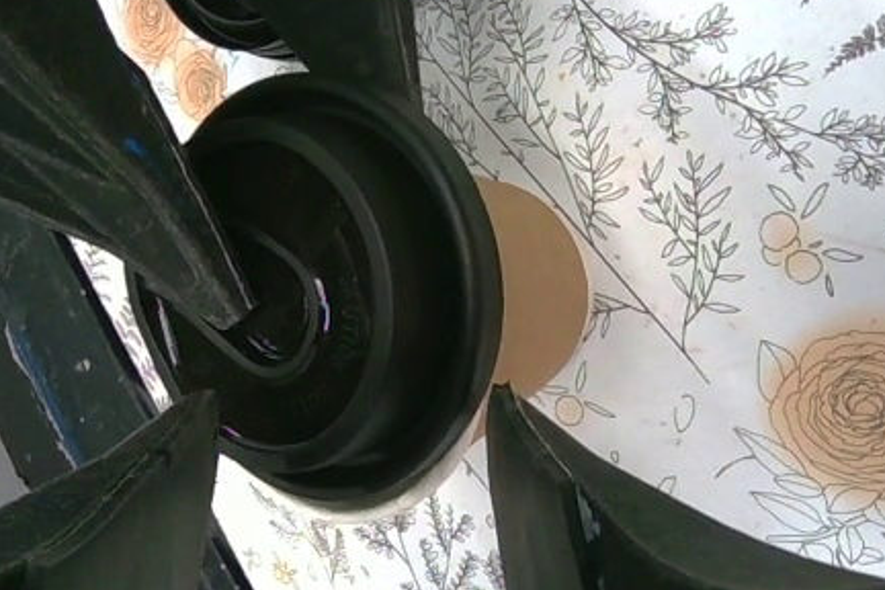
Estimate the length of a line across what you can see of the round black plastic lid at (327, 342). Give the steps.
Actual size ≈ 8.5 cm
Endpoints: (299, 503), (372, 89)
Apparent size = √((372 − 299)² + (503 − 89)²) = 420 px
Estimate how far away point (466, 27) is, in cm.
24.7
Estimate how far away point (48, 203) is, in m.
0.15
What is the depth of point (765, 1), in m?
0.20
